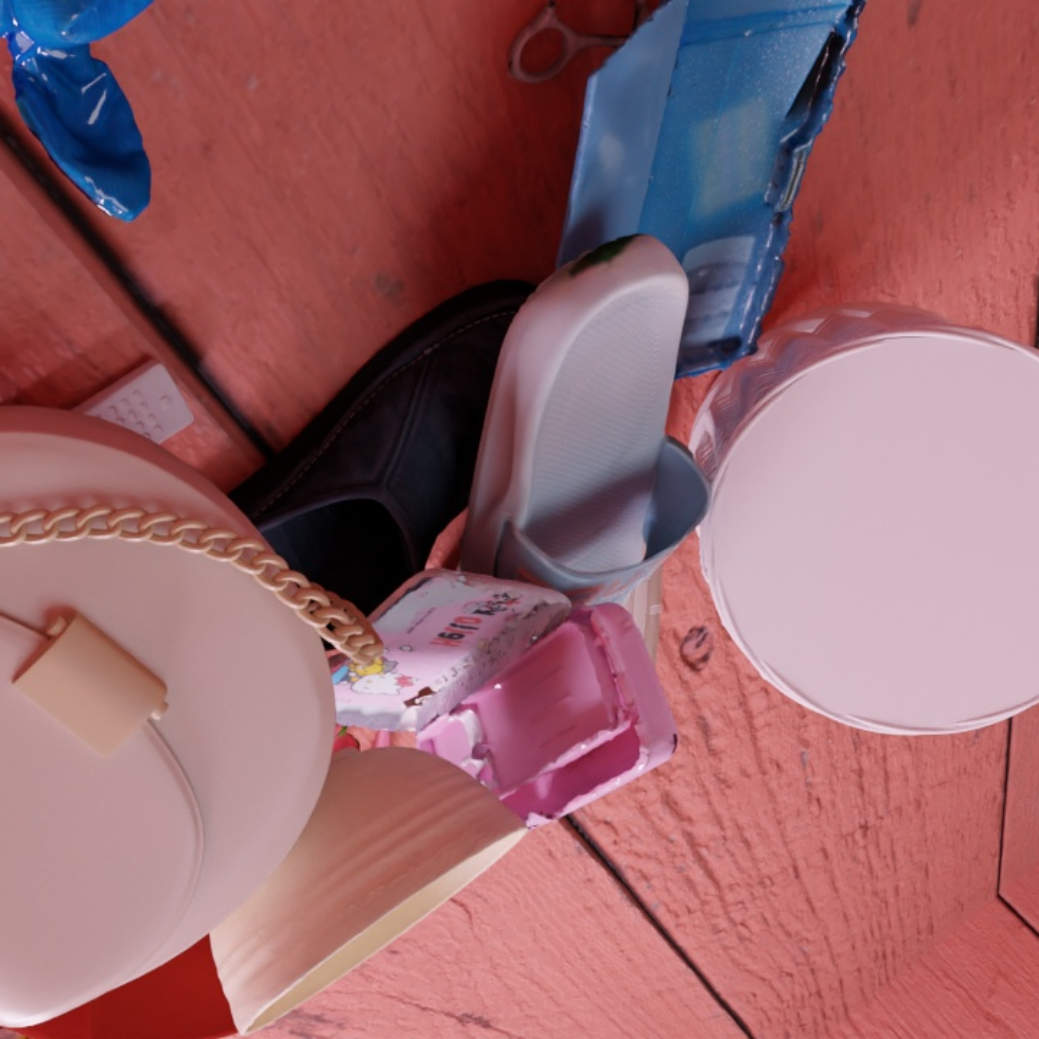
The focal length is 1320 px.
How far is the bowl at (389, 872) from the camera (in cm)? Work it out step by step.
Edge pixels: (224, 998), (495, 795)
True span parallel to the image plane ≈ 14.8 cm
Apparent span = √((495 - 224)² + (998 - 795)²) = 339 px
Distance = focal length · true span / apparent span = 1320 · 14.8 / 339 = 57.6 cm
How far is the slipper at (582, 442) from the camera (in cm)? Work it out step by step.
Edge pixels: (642, 234), (572, 601)
True span parallel to the image plane ≈ 16.2 cm
Apparent span = √((642 - 572)² + (601 - 234)²) = 374 px
Distance = focal length · true span / apparent span = 1320 · 16.2 / 374 = 57.2 cm
